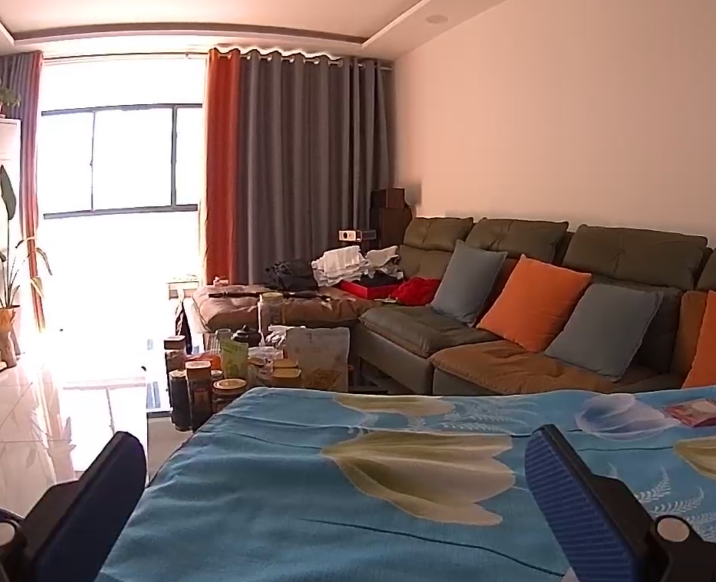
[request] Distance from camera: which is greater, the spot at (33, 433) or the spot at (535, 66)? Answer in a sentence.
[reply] The spot at (535, 66) is further away.
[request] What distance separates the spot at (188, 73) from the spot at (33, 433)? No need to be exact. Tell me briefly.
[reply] Estimated: 10 ft.
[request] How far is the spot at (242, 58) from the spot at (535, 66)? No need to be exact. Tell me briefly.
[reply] Around 7 ft, point to point.
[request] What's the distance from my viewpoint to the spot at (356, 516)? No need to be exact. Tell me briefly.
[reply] Roughly 1 ft.
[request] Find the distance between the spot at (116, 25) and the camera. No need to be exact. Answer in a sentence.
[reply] I'd estimate 9 ft.
